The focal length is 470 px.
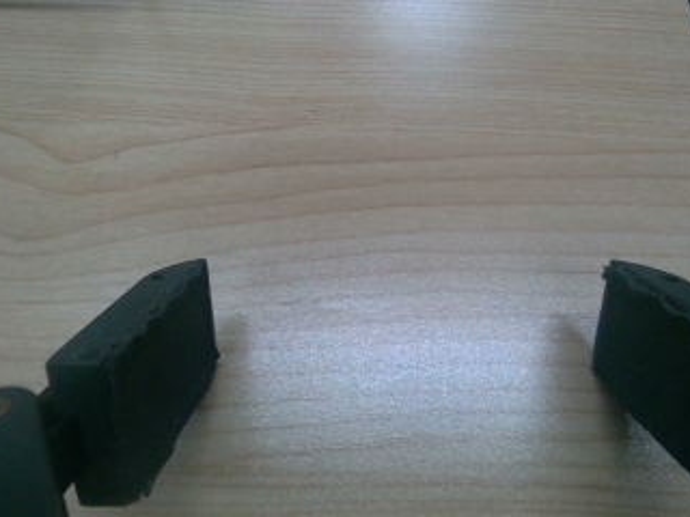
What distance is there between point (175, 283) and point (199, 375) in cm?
1.8

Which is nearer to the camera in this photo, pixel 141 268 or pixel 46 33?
pixel 141 268

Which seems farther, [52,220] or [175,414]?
[52,220]

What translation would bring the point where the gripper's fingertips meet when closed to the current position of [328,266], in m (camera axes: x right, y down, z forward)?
(-0.017, -0.005, 0.003)

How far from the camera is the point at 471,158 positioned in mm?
129

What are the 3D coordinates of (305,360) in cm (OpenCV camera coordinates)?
(-0.9, 2.3, 10.4)

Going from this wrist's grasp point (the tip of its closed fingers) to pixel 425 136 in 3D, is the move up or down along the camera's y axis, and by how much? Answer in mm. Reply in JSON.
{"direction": "up", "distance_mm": 41}

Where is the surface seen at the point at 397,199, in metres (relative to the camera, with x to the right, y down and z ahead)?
(0.014, -0.016, 0.123)

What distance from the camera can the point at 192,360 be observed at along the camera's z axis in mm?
81

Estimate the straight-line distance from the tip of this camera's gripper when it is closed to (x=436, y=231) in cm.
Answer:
1.8

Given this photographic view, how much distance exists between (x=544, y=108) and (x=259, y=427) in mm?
118

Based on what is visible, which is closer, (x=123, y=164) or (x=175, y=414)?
(x=175, y=414)

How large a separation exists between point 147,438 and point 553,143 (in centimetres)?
12.3

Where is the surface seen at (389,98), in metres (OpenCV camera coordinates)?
(0.013, -0.048, 0.140)

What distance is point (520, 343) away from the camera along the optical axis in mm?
104

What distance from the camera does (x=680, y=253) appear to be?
114mm

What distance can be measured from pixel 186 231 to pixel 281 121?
4.3 centimetres

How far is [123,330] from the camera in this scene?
0.219 ft

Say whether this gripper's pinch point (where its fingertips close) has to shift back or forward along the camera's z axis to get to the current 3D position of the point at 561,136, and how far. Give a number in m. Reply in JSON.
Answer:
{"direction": "forward", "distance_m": 0.020}

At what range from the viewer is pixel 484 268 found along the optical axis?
11.3cm

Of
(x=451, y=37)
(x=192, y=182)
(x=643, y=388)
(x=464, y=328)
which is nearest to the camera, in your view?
(x=643, y=388)

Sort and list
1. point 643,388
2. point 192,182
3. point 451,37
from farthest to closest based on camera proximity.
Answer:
1. point 451,37
2. point 192,182
3. point 643,388

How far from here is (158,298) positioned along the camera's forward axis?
7.5cm

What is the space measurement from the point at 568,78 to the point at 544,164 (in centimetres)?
3.6

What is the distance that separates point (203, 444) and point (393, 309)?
0.163 feet

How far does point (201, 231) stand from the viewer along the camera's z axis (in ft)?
0.396

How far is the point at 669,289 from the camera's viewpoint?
72 millimetres
